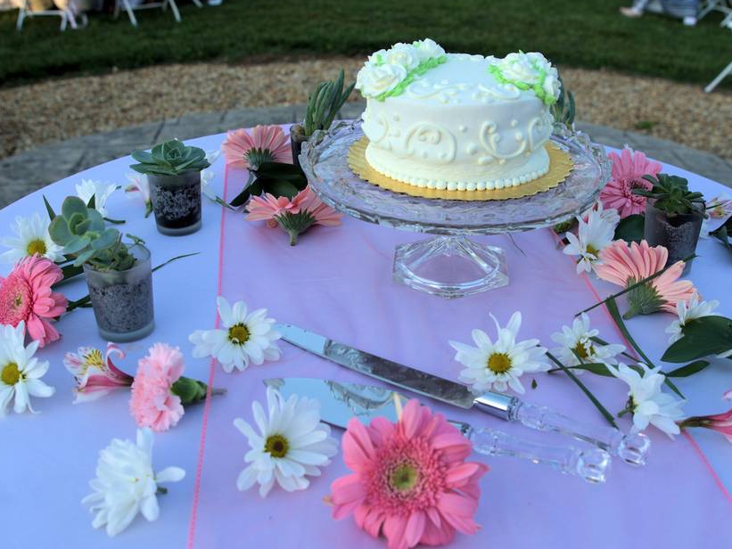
### narrower than 300 millimeters, the white frosted cake at (x=456, y=116)? Yes or no?
yes

### What's the biggest dimension of the gold cake board? Tell me briefly.
I make the gold cake board about 200 millimeters.

### How far back from the lens is the white frosted cake at (x=456, y=116)? Tell me briefly.
Somewhere near 1013 millimeters.

